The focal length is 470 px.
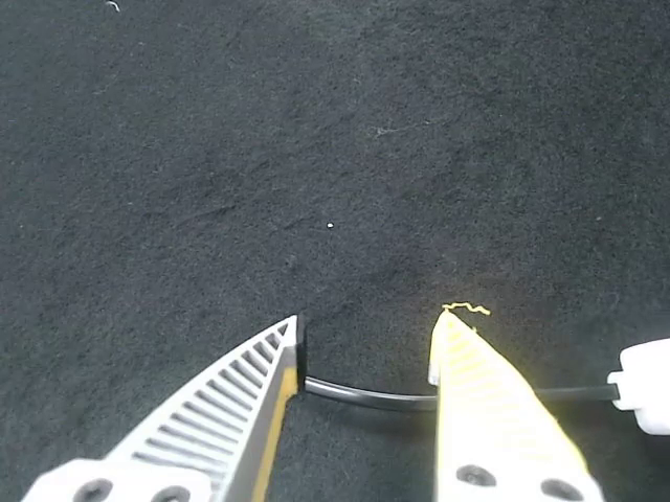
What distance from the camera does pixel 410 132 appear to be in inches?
8.17

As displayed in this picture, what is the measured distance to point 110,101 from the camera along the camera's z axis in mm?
230

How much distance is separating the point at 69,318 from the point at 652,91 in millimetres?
261

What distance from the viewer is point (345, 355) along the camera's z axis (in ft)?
0.582

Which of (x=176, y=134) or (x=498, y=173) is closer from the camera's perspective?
(x=498, y=173)

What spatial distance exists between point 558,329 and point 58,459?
18.9 cm

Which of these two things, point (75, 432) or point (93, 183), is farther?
point (93, 183)

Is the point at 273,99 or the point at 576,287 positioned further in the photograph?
the point at 273,99

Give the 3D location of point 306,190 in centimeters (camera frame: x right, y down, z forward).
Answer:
(-0.8, -2.3, 20.3)

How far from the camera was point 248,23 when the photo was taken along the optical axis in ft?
0.783

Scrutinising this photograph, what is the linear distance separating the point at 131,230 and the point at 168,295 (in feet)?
0.115

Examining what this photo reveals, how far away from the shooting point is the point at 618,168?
0.192 m

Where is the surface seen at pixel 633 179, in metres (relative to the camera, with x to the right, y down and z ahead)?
(0.123, -0.026, 0.189)

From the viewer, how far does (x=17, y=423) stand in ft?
0.595

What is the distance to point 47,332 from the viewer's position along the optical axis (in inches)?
7.60

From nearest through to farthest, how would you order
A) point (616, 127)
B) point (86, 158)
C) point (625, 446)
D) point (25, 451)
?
point (625, 446)
point (25, 451)
point (616, 127)
point (86, 158)

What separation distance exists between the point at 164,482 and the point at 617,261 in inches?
6.85

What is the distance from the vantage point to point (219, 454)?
3.15 inches

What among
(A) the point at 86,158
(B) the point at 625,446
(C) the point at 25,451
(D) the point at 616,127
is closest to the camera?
(B) the point at 625,446

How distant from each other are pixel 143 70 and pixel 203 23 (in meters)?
0.039

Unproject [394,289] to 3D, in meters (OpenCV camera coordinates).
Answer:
(0.027, 0.017, 0.184)

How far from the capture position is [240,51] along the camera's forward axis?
0.764 feet

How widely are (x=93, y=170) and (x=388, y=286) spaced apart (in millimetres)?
143
